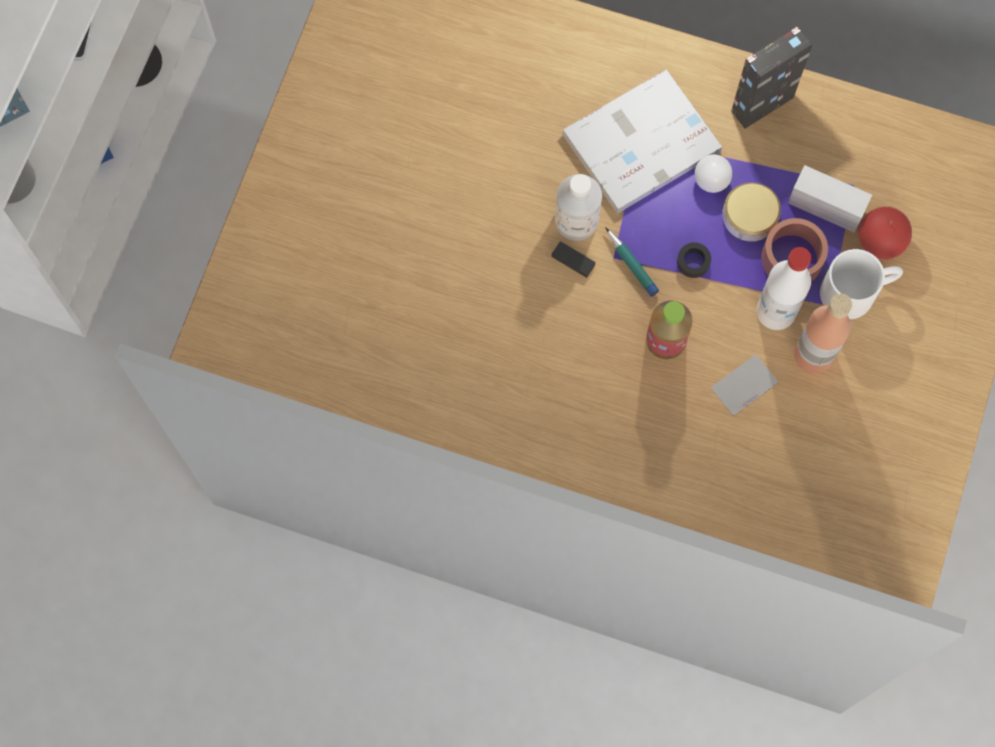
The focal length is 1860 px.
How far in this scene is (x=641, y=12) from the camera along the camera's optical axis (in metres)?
3.350

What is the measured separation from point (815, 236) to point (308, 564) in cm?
115.5

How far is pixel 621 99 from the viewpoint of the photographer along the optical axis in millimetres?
2869

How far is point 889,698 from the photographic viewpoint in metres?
3.312

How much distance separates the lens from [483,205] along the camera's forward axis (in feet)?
9.323

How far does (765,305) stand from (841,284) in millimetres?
151

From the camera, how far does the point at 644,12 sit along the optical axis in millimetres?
3349

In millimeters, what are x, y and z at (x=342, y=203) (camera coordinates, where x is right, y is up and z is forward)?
(-238, 259, 2843)

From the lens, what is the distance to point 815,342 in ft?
8.673

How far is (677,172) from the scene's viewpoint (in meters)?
2.834

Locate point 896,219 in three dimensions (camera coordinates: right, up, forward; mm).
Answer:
(592, 228, 2758)

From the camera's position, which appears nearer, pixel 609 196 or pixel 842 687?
pixel 609 196

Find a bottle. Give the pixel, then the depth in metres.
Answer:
(668, 329), 2.670 metres

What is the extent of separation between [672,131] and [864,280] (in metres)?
0.371

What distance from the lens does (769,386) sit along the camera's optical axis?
2.757m

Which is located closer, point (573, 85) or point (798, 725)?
point (573, 85)

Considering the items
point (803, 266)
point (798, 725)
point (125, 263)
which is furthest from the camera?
point (125, 263)

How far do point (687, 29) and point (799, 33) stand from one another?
65.1 centimetres
